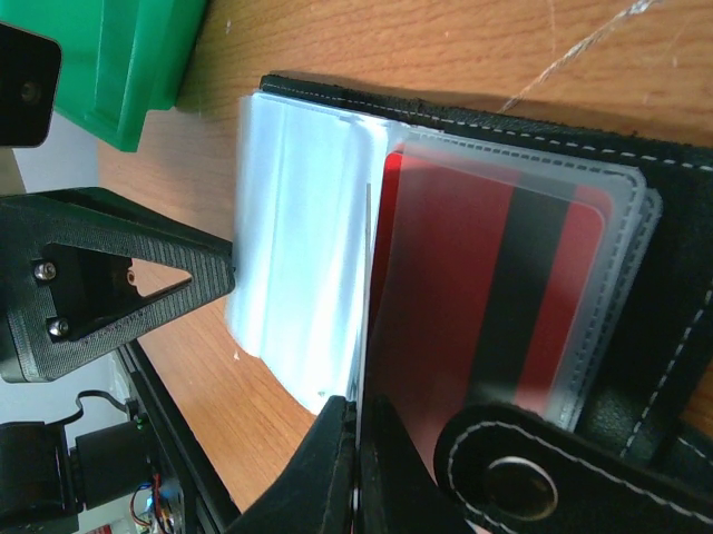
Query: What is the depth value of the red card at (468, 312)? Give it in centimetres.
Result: 8.8 cm
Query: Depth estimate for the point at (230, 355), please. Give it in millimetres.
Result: 232 mm
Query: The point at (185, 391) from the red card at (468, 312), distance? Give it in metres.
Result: 0.282 m
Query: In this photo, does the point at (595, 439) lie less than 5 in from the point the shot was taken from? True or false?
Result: true
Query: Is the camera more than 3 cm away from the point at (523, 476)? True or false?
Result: true
